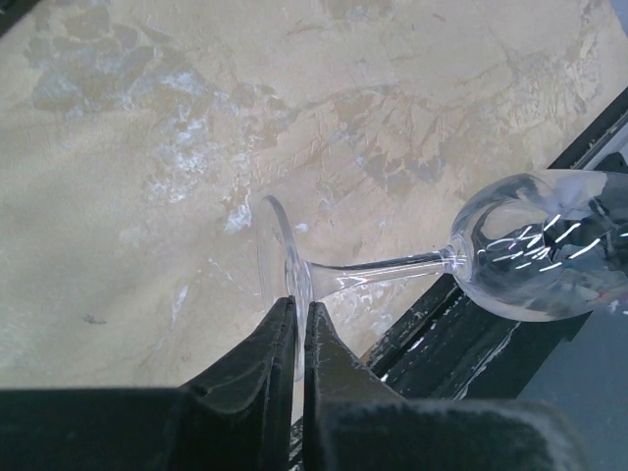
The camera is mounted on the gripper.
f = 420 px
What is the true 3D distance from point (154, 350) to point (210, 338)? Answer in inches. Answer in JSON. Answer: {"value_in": 1.4}
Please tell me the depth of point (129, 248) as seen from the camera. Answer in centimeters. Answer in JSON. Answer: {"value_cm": 26.9}
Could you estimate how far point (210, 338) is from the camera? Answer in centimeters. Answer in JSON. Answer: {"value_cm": 28.3}
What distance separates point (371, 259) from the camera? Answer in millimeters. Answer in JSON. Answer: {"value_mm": 339}
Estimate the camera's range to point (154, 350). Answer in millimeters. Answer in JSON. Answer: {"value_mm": 268}
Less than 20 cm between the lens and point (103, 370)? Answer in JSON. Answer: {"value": false}
